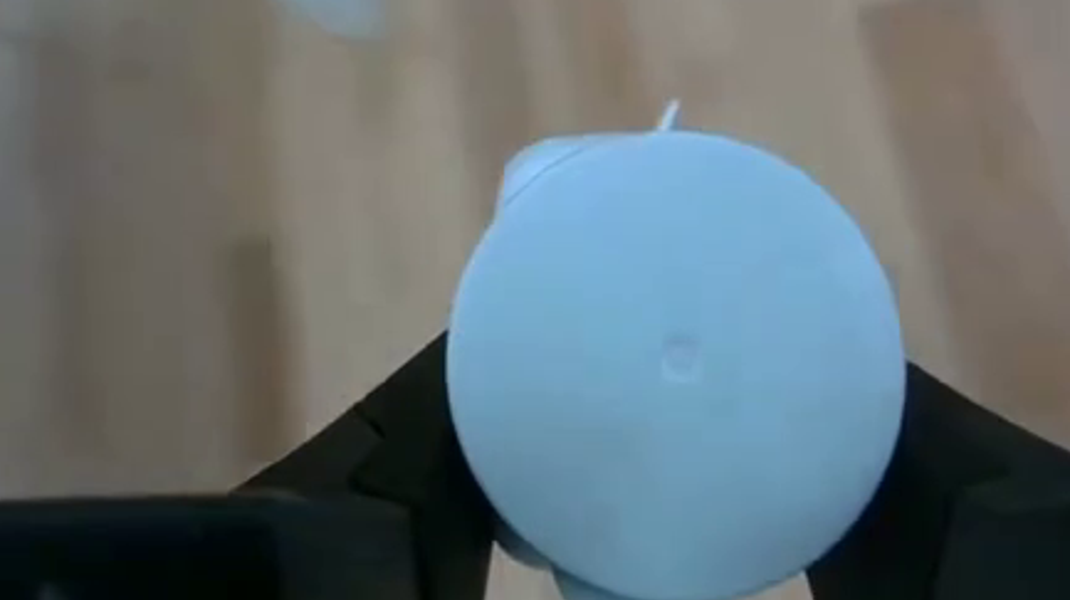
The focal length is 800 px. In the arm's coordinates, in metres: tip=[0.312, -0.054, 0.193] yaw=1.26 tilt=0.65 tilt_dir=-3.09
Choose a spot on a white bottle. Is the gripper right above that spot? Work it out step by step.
White bottle: at (673, 371)
Going straight down, the gripper lands at: (624, 343)
Error right in the image ≈ 0.011 m
Error up in the image ≈ -0.006 m
Image right, in the arm's axes = (cos(yaw), sin(yaw)) = (cos(1.26), sin(1.26)) = (0.306, 0.952)
Image up, in the arm's axes = (-sin(yaw), cos(yaw)) = (-0.952, 0.306)
Move = error right · image right + error up · image up = 0.011 · (0.306, 0.952) + (-0.006) · (-0.952, 0.306) = (0.009, 0.009) m
Target = tip + move = (0.312, -0.054) + (0.009, 0.009) = (0.321, -0.045) m
Length of the move = √(0.009² + 0.009²) = 0.013 m
Lined up (within 0.02 m)? 0.013 < 0.02, so yes
